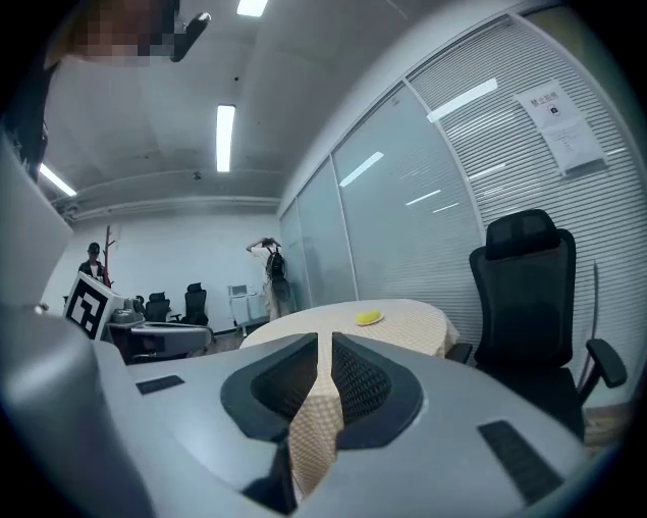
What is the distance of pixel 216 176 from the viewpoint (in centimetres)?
255.5

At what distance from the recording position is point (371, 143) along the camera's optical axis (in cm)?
113.7

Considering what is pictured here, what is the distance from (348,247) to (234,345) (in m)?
2.348

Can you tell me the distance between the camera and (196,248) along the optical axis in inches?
103.63

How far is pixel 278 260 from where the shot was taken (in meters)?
2.573

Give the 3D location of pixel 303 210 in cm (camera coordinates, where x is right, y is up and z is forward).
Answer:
(-32.0, 76.1, 234.9)

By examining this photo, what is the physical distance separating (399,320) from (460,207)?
72.2 cm

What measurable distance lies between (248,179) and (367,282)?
3160mm

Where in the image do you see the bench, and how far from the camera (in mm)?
(405, 318), 624 mm

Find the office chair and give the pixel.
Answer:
(532, 295)

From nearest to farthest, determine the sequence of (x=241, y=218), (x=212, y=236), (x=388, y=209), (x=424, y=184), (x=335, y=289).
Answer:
(x=424, y=184), (x=388, y=209), (x=335, y=289), (x=212, y=236), (x=241, y=218)

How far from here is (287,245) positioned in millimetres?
3055

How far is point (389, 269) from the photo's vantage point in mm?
1158

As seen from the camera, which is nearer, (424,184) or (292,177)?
(424,184)

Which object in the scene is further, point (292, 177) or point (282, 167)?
point (282, 167)

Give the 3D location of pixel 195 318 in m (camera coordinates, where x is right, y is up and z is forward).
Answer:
(-2.126, -0.987, 2.026)

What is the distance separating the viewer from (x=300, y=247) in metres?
2.554

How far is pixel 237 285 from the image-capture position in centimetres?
270.6

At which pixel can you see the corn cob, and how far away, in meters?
[369,318], 0.676 meters

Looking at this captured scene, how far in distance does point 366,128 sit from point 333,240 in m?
1.185
